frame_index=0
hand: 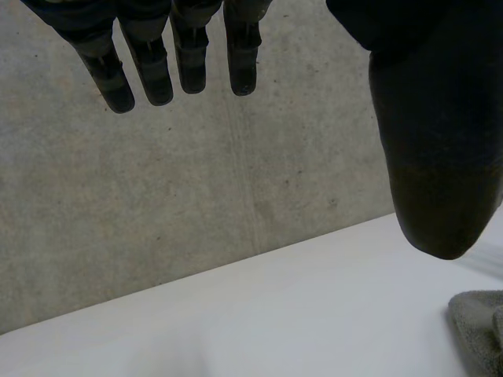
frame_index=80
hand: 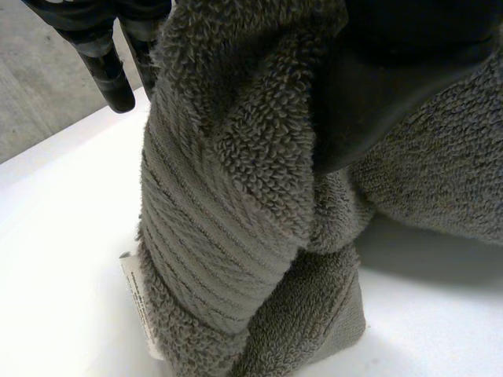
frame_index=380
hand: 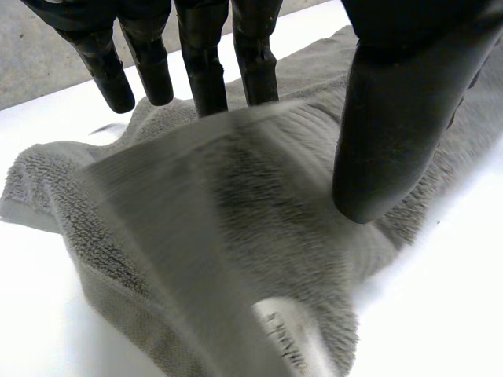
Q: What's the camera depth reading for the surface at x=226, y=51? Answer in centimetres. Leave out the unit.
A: 66.1
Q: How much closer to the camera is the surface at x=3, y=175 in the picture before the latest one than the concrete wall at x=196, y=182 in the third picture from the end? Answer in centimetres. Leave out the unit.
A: 15.5
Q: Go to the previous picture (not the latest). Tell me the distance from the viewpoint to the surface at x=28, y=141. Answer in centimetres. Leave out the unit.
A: 58.1
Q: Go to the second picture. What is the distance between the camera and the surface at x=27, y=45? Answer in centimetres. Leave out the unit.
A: 55.4
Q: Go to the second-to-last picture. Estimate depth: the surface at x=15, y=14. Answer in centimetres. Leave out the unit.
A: 53.5
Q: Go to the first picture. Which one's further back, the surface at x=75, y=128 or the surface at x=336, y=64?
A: surface at x=336, y=64
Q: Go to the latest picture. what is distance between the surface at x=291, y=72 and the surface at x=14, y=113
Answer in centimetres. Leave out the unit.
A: 47.8
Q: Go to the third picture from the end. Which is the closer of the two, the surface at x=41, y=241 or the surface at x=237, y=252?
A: surface at x=41, y=241
